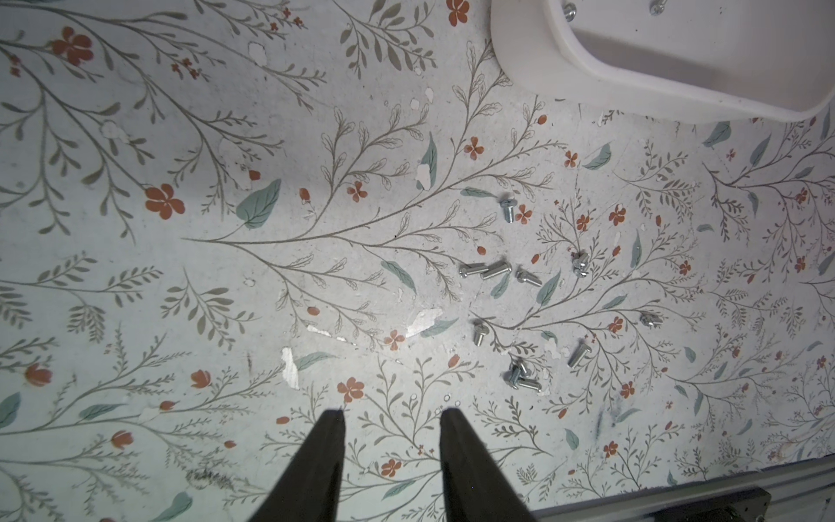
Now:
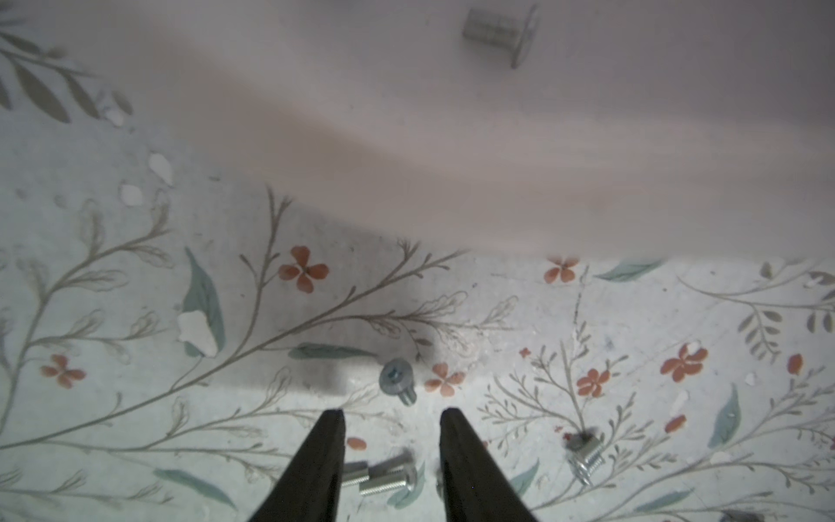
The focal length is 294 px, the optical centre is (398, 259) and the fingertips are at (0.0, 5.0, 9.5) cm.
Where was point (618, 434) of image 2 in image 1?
[593, 255]
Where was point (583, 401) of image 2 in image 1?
[579, 233]
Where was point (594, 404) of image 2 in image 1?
[583, 235]
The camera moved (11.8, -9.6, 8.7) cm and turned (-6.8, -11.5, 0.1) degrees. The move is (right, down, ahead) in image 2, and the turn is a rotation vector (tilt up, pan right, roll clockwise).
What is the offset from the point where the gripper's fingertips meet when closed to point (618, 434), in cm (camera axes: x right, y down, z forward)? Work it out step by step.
Match in image 1: (593, 255)
Lens distortion: small
Without the rotation = (593, 255) rotated by (6.8, 11.5, -0.1) degrees = (695, 215)
Parallax in y = 215 − 434 = -219 px
Pixels from centre = 215 − 259 = -44 px
Depth = (focal length × move down − pixels from centre × move ahead) ÷ parallax = (294 × (-9.6) − (-44) × 8.7) ÷ (-219) = (-2822.4 − (-382.8)) ÷ (-219) = -2439.6 ÷ (-219) = 11.1 cm
Right of the camera ≈ 8.4 cm
Down from the camera ≈ 6.2 cm
From the fingertips = (right, down, depth) − fingertips = (8.4, 6.2, 11.1) − (0.0, 5.0, 9.5) = (8.4, 1.2, 1.6) cm
Would the fingertips close on that exact spot? no
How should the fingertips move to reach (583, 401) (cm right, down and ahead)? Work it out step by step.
Match in image 1: (579, 233)
Lens distortion: small
Without the rotation = (579, 233) rotated by (6.8, 11.5, -0.1) degrees = (678, 189)
Parallax in y = 189 − 401 = -212 px
Pixels from centre = 189 − 259 = -70 px
Depth = (focal length × move down − pixels from centre × move ahead) ÷ parallax = (294 × (-9.6) − (-70) × 8.7) ÷ (-212) = (-2822.4 − (-609)) ÷ (-212) = -2213.4 ÷ (-212) = 10.4 cm
Right of the camera ≈ 6.6 cm
Down from the camera ≈ 4.7 cm
From the fingertips = (right, down, depth) − fingertips = (6.6, 4.7, 10.4) − (0.0, 5.0, 9.5) = (6.6, -0.3, 0.9) cm
Would the fingertips close on that exact spot? no
